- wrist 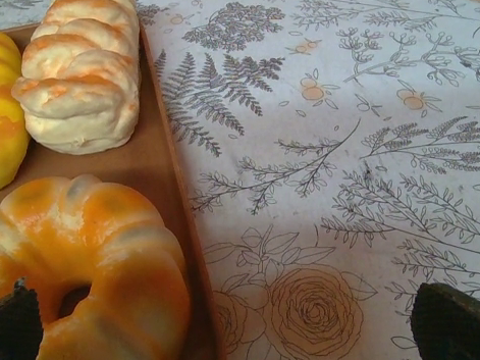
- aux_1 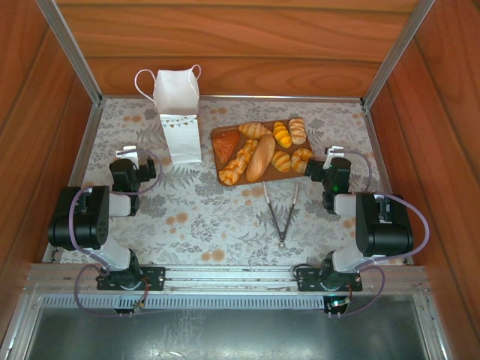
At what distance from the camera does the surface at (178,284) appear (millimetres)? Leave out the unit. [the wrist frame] 133
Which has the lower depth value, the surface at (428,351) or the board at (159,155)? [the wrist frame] surface at (428,351)
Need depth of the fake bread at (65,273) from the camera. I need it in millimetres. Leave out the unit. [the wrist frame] 146
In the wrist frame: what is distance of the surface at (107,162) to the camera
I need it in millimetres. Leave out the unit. 204
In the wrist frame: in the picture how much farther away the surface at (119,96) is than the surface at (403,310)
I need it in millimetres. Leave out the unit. 26
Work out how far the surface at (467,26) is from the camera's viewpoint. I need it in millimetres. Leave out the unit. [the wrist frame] 274
